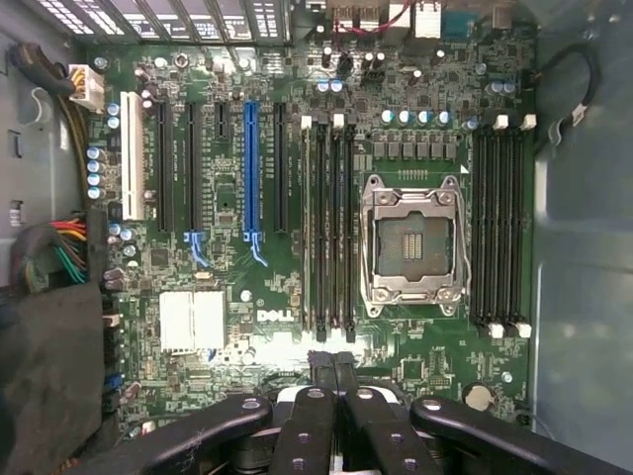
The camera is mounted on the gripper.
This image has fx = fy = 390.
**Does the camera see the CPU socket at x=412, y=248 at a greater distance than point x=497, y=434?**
Yes

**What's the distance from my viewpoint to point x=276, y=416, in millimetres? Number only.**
103

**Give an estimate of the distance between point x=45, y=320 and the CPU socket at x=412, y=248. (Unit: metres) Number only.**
0.23

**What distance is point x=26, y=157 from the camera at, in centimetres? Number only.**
23

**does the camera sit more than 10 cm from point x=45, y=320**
Yes

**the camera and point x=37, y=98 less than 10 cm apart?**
No

